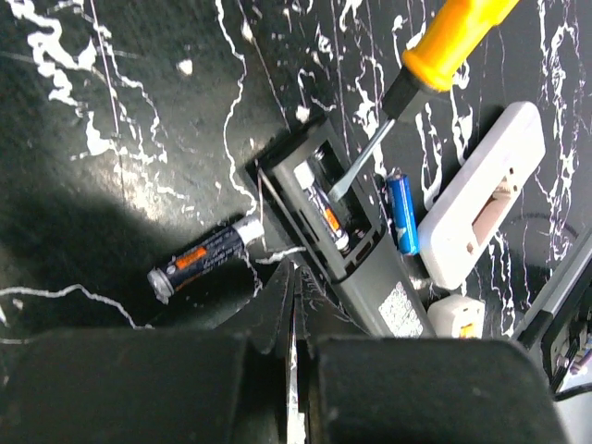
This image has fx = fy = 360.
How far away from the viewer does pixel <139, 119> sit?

4.3 in

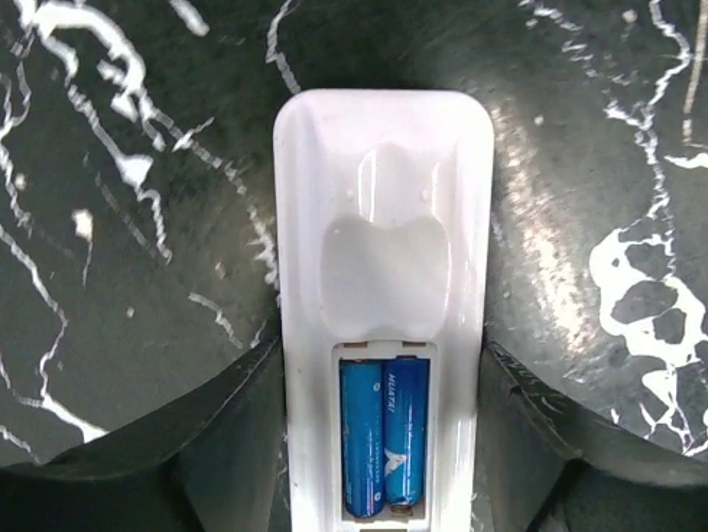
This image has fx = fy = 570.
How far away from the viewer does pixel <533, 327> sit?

5.8 in

